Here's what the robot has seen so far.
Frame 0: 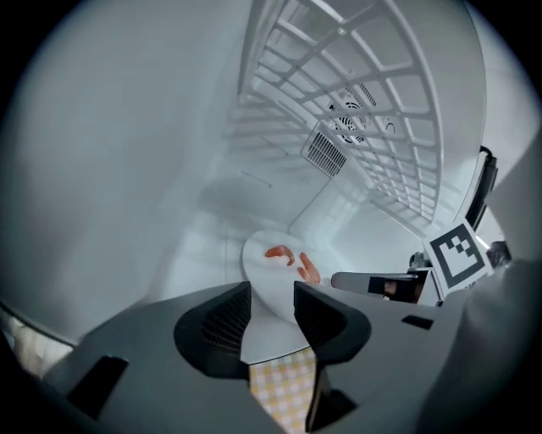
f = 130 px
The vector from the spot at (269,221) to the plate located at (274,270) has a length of twelve centimetres.
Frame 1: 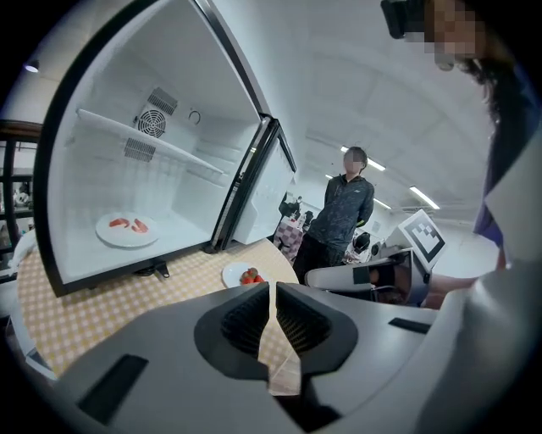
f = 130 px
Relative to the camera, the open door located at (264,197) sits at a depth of fifty-one centimetres.
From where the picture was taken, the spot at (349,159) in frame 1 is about ninety-one centimetres away.
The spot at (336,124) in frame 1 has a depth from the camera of two hundred seventy-five centimetres.
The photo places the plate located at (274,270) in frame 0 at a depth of sixteen centimetres.
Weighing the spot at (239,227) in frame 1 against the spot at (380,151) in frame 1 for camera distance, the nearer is the spot at (239,227) in frame 1.
